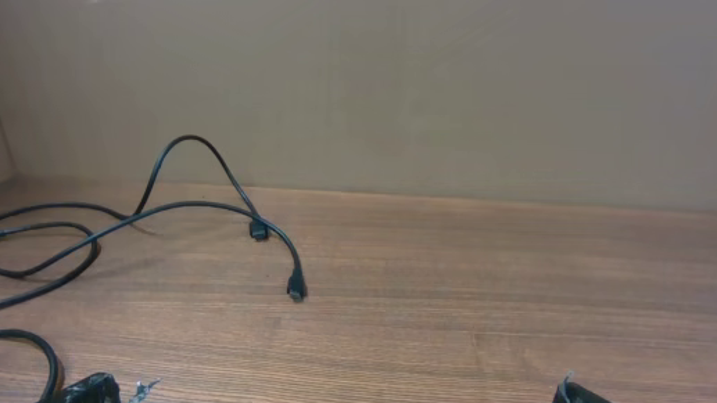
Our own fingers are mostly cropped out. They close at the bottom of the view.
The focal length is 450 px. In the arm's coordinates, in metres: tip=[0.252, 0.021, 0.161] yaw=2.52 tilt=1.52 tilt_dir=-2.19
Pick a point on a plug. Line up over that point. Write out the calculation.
Plug: at (260, 233)
Where the gripper would land: below the picture
Error right in the picture ≈ -0.091 m
Error up in the picture ≈ 0.383 m
Picture right, in the arm's axes = (cos(yaw), sin(yaw)) = (cos(2.52), sin(2.52)) = (-0.813, 0.582)
Picture up, in the arm's axes = (-sin(yaw), cos(yaw)) = (-0.582, -0.813)
Move = error right × picture right + error up × picture up = -0.091 × (-0.813, 0.582) + 0.383 × (-0.582, -0.813) = (-0.149, -0.364) m
Target = tip + move = (0.252, 0.021) + (-0.149, -0.364) = (0.103, -0.343) m
Length of the move = √((-0.149)² + (-0.364)²) = 0.393 m
Already lined up (within 0.02 m)? 0.393 ≥ 0.02, so no
